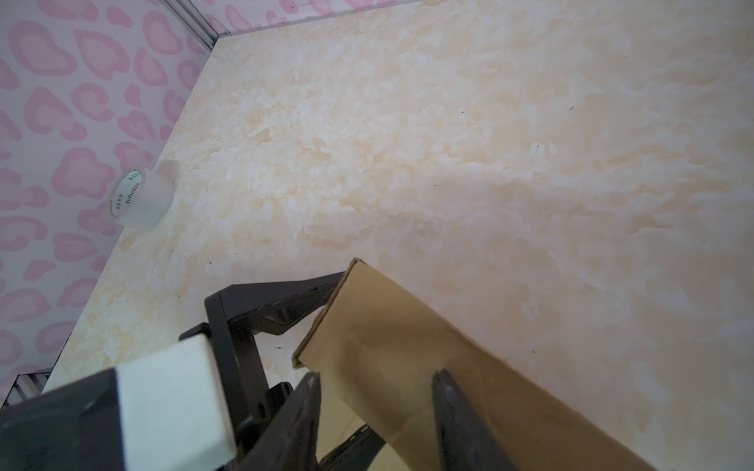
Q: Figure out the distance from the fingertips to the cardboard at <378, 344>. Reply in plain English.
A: About 1.5 cm.
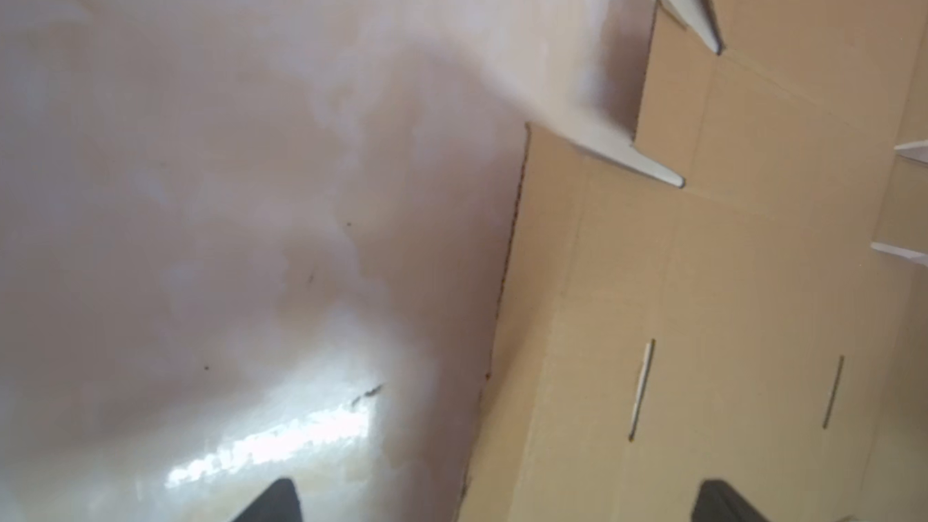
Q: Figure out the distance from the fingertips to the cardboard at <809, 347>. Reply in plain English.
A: About 21.6 cm.
